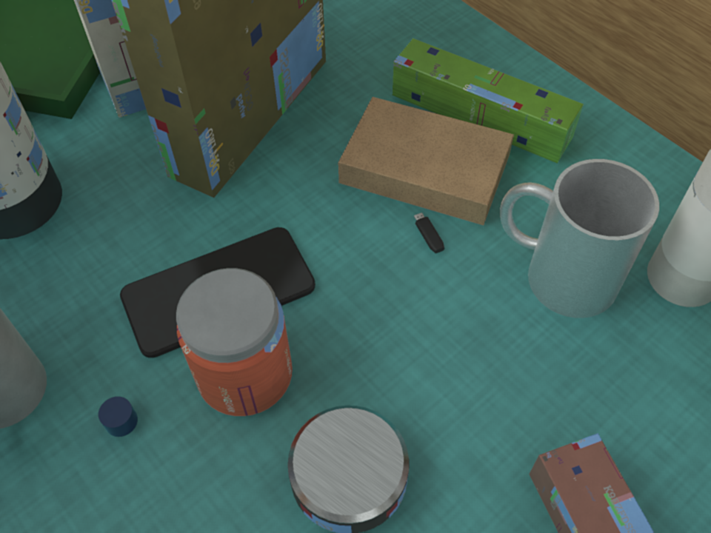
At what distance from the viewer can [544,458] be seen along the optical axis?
0.543 metres

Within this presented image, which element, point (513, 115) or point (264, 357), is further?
point (513, 115)

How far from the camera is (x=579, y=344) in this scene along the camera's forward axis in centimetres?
63.8

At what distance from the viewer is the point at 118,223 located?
2.326 feet

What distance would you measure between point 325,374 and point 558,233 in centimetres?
21.0

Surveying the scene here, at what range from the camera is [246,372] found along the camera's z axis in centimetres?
54.3

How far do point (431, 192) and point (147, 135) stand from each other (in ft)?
0.936

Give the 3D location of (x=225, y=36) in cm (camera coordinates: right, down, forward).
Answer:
(-10.4, -18.3, 63.1)

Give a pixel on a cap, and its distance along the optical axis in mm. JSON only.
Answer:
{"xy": [118, 416], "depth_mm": 587}

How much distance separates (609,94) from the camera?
43.77 inches

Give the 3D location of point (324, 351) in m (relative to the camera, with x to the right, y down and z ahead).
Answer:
(-0.025, 0.068, 0.636)

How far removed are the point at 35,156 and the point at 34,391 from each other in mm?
201

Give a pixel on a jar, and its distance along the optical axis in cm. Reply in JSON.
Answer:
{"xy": [235, 341], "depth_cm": 52.6}

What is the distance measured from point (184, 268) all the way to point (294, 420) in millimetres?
167

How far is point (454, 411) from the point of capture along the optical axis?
607mm

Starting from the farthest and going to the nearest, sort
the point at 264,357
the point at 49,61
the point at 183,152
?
the point at 49,61
the point at 183,152
the point at 264,357

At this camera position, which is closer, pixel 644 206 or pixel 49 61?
pixel 644 206

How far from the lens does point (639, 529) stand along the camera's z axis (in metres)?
0.516

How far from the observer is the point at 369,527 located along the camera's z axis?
54.8cm
